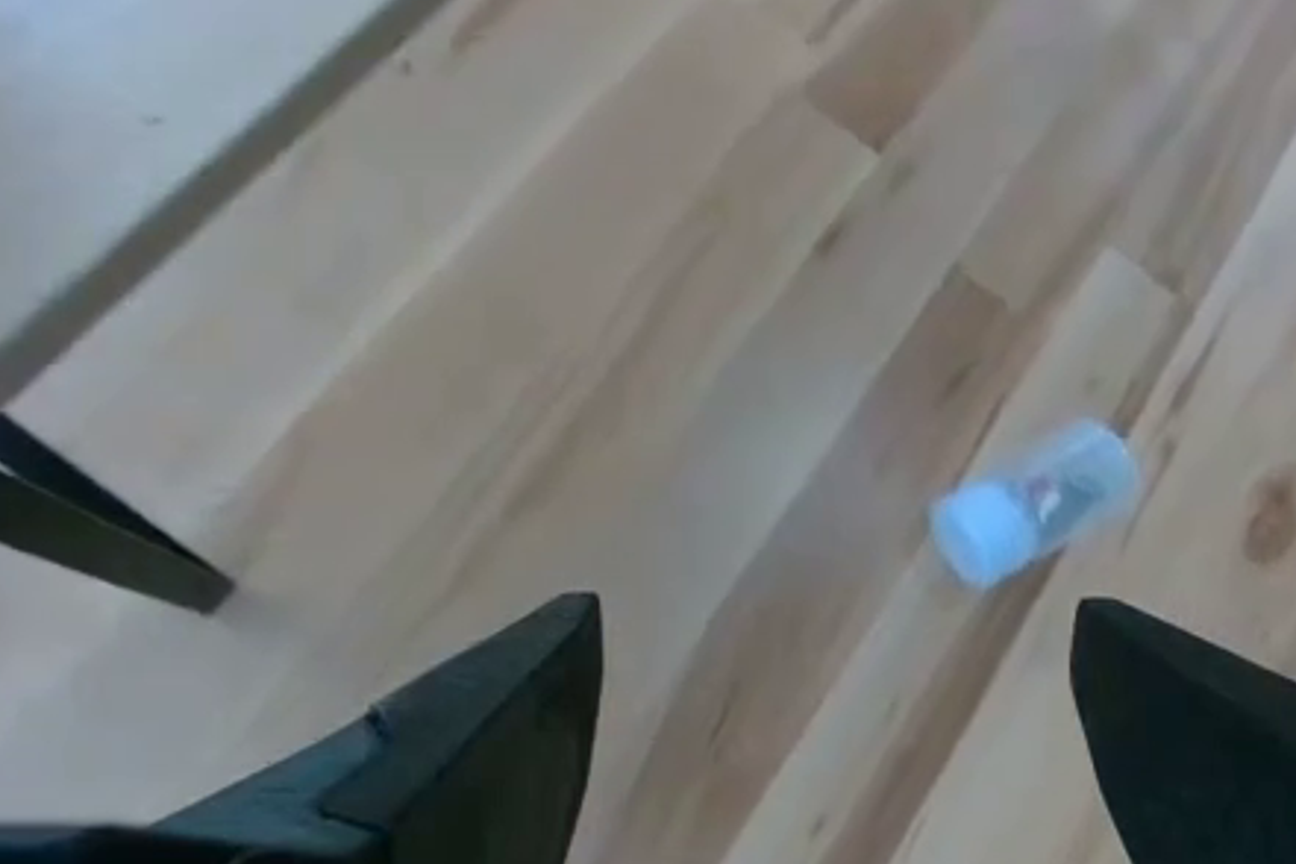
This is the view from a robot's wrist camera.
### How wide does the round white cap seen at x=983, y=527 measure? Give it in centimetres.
The round white cap seen at x=983, y=527: about 3.0 centimetres.

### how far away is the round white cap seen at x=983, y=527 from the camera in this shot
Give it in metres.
Maybe 0.296 metres.

